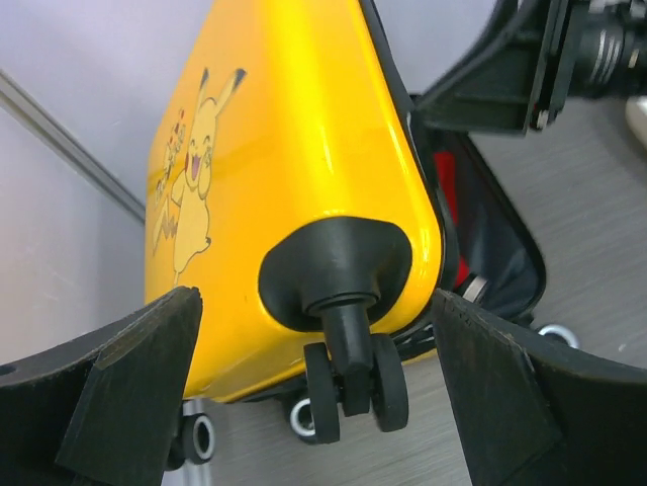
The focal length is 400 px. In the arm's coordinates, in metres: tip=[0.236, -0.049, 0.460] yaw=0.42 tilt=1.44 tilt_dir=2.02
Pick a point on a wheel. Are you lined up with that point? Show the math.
Wheel: at (321, 394)
Going straight down, the gripper lands at: (344, 338)
Gap right in the picture ≈ -0.017 m
Gap up in the picture ≈ -0.021 m
Picture right, in the arm's axes = (cos(yaw), sin(yaw)) = (cos(0.42), sin(0.42)) = (0.913, 0.408)
Picture up, in the arm's axes = (-sin(yaw), cos(yaw)) = (-0.408, 0.913)
Move = gap right * picture right + gap up * picture up = -0.017 * (0.913, 0.408) + (-0.021) * (-0.408, 0.913) = (-0.007, -0.026) m
Goal = tip + move = (0.236, -0.049) + (-0.007, -0.026) = (0.229, -0.075) m
Distance to move = sqrt((-0.007)^2 + (-0.026)^2) = 0.027 m
Lined up (within 0.02 m)? 0.027 >= 0.02, so no
